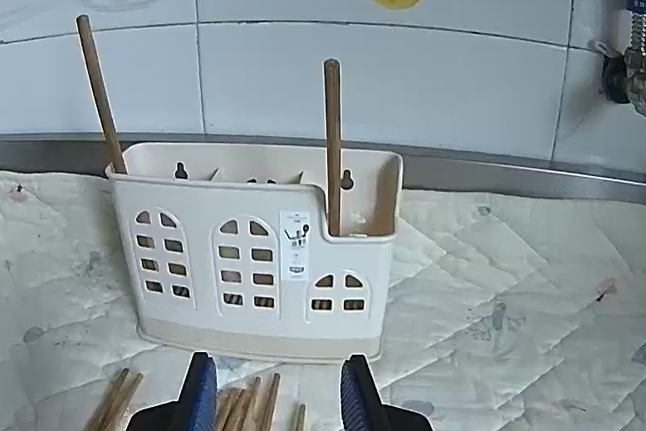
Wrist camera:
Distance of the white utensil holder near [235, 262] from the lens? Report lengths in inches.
Around 13.3 inches

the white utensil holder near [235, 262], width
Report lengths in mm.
Around 186 millimetres

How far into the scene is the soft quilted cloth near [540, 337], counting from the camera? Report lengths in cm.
Around 37.9 centimetres

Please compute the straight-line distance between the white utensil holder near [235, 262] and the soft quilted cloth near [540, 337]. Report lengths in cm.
Around 25.8 centimetres

